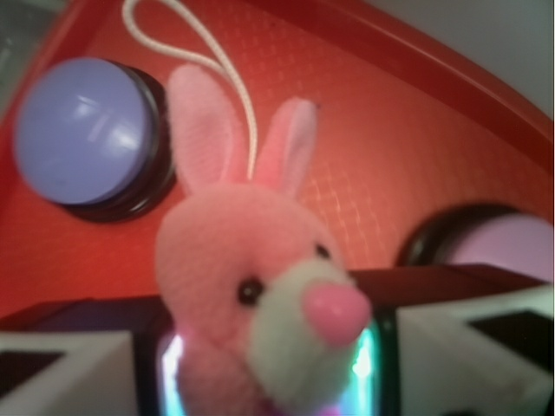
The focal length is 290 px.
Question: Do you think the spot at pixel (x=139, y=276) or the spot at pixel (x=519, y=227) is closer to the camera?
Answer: The spot at pixel (x=519, y=227).

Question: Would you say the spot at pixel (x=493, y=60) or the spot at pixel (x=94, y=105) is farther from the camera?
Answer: The spot at pixel (x=493, y=60).

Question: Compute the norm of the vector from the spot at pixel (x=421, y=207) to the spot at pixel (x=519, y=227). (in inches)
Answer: 1.8 inches.

